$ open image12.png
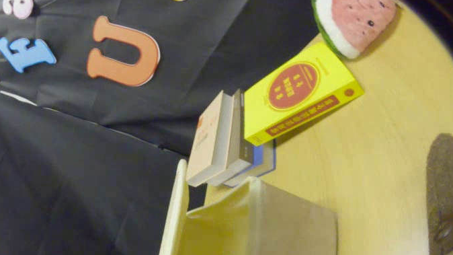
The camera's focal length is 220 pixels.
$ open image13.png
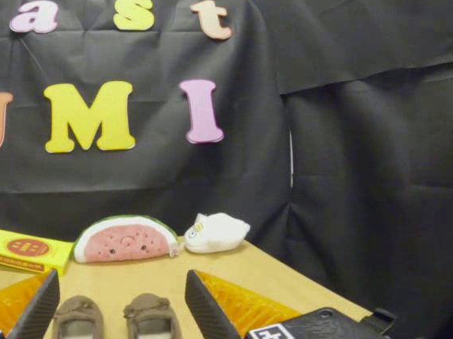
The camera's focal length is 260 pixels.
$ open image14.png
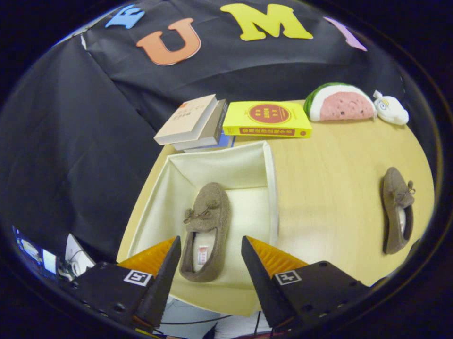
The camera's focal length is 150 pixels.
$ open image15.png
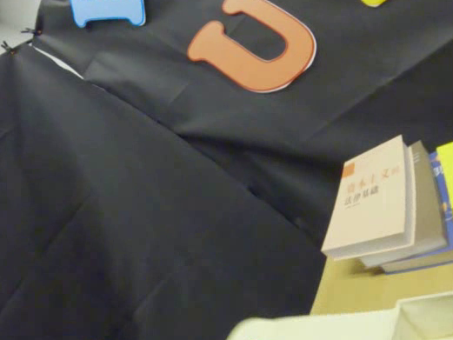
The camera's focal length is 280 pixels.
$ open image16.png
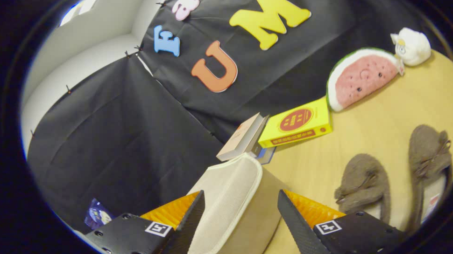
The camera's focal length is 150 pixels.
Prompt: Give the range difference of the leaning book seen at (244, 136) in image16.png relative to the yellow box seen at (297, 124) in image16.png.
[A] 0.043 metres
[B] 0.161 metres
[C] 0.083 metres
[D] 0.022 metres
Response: B

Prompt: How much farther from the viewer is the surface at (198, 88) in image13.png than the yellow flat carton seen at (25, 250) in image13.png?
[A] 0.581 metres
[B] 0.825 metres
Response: A

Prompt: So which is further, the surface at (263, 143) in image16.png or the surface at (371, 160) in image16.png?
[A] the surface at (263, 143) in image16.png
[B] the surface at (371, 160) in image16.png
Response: A

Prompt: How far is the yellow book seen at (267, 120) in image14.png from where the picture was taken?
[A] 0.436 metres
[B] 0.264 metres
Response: A

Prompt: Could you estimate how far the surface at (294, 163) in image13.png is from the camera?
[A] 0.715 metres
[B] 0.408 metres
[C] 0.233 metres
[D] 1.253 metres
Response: D

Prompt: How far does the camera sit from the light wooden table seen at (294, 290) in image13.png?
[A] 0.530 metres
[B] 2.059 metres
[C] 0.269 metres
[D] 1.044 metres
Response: A

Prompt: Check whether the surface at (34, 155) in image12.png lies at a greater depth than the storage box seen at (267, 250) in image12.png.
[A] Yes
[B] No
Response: A

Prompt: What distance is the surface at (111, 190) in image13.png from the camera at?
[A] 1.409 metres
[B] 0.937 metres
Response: B

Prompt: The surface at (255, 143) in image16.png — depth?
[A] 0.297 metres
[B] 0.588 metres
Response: B

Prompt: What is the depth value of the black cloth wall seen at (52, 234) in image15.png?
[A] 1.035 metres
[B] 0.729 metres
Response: B

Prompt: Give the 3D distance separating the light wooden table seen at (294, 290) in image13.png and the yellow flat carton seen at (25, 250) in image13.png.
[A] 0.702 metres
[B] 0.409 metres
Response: A

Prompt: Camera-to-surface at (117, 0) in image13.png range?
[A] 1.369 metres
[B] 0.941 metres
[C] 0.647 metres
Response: B

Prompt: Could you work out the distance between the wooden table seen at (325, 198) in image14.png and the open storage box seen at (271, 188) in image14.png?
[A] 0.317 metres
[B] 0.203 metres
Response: B

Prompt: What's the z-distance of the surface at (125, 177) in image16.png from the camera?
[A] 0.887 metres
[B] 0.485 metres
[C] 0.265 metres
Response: A

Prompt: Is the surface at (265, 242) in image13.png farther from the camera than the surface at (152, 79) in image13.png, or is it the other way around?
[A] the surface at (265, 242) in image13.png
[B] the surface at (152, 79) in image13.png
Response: A

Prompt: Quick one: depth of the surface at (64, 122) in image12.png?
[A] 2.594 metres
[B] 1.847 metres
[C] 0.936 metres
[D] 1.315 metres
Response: C

